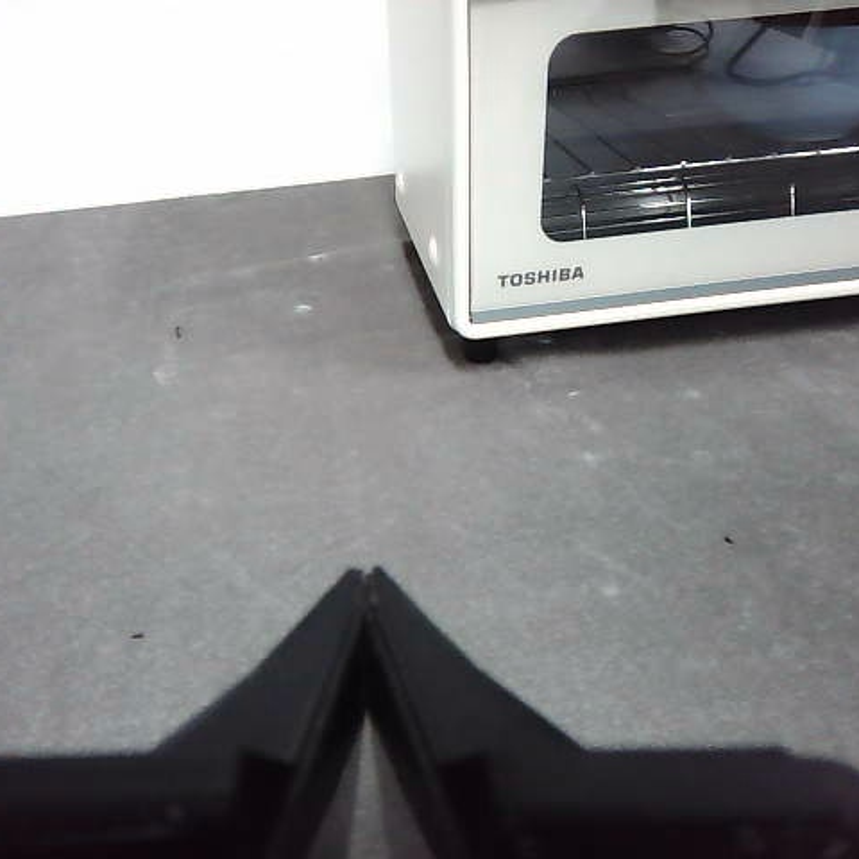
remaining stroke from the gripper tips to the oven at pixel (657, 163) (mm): 278
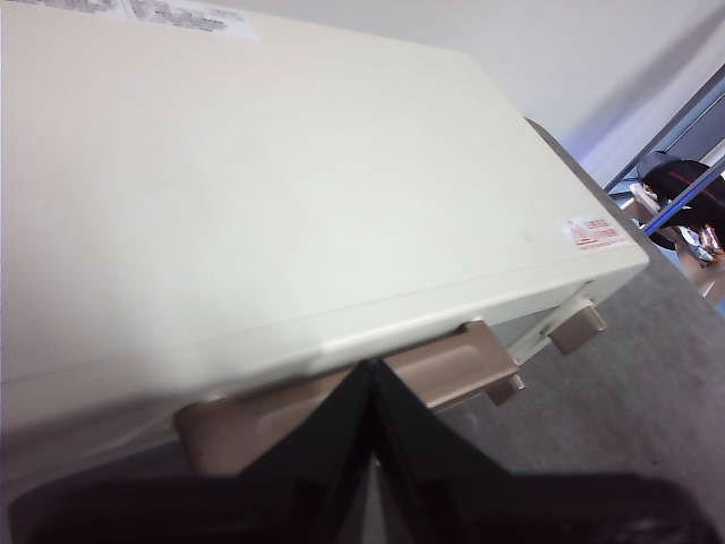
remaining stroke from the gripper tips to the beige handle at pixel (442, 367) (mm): 69
